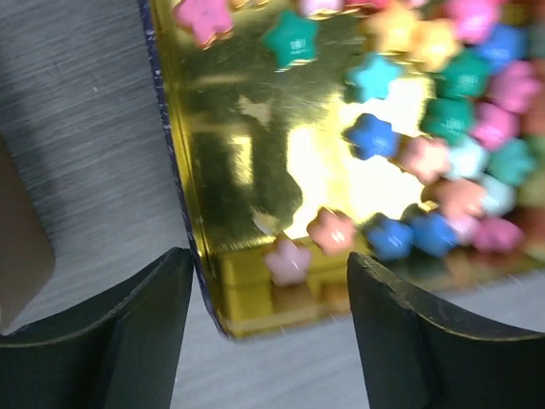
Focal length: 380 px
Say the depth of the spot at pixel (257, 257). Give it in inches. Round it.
8

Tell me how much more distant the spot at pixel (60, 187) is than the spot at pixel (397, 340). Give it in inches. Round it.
4

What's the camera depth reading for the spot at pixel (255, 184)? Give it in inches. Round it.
8

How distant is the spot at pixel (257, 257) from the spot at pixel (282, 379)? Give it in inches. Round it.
4

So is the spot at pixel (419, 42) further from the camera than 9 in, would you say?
No

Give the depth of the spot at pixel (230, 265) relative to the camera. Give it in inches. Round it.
8

